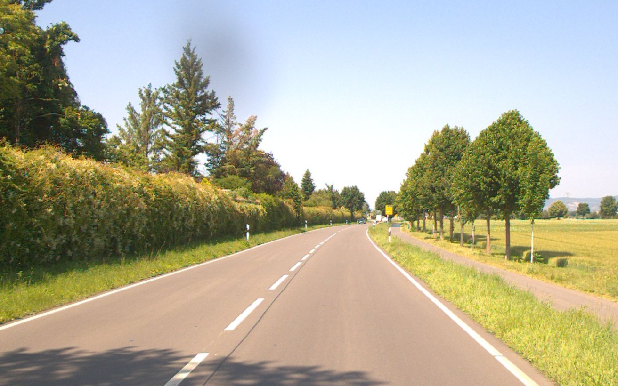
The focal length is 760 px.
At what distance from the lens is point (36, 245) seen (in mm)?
18746

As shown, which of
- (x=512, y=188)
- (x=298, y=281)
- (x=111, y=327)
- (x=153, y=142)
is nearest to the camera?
(x=111, y=327)

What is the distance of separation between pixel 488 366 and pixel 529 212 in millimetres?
33405

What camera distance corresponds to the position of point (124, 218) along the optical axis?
2555 centimetres

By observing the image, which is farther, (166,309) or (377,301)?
(377,301)

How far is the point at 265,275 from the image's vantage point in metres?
20.1

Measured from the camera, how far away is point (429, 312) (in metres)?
12.5

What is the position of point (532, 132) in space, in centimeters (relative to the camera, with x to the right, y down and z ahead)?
(1343, -346, 4504)

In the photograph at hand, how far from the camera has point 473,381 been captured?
718cm

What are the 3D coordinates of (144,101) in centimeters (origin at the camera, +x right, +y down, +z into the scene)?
(-1528, -809, 7216)

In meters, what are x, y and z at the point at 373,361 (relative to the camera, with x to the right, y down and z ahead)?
(0.70, 1.73, 8.14)

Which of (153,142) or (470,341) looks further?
(153,142)

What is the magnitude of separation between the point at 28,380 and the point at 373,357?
139 inches

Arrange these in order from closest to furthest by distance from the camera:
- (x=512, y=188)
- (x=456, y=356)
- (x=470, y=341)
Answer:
(x=456, y=356), (x=470, y=341), (x=512, y=188)

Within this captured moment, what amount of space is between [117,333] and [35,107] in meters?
22.3

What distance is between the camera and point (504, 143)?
4442 centimetres

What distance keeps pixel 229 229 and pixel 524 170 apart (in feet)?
59.8

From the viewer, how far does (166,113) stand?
73053mm

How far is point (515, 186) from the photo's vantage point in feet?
142

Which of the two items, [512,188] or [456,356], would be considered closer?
[456,356]

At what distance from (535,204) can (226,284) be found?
25826 mm

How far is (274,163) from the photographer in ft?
260

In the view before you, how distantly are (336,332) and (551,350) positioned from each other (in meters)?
3.09
